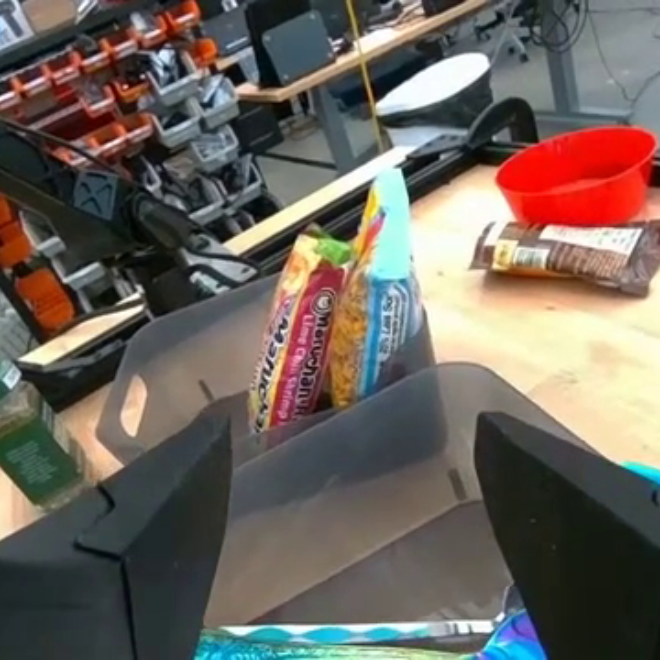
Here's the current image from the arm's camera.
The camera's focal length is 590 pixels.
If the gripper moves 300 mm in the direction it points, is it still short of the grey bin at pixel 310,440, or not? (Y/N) N
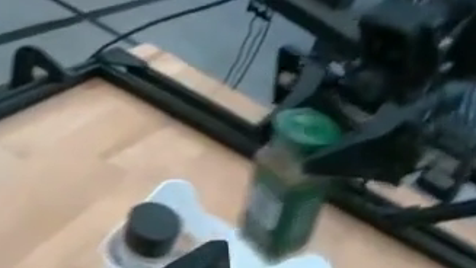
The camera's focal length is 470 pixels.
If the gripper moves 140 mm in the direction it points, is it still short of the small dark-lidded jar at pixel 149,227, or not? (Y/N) Y
